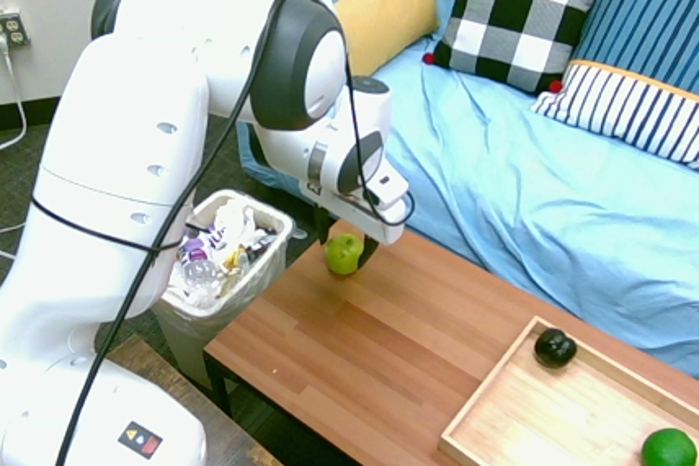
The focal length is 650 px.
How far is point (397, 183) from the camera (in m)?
1.013
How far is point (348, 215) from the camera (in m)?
1.080
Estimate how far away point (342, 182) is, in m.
0.891
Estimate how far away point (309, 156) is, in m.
0.894
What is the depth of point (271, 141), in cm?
90.3
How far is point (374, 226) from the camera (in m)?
1.047
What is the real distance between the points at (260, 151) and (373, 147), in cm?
15.9
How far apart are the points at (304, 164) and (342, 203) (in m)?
0.192
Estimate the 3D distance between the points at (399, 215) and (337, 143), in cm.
20.0
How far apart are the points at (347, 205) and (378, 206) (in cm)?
8.4
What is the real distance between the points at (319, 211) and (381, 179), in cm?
16.9
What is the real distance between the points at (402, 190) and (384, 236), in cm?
8.0
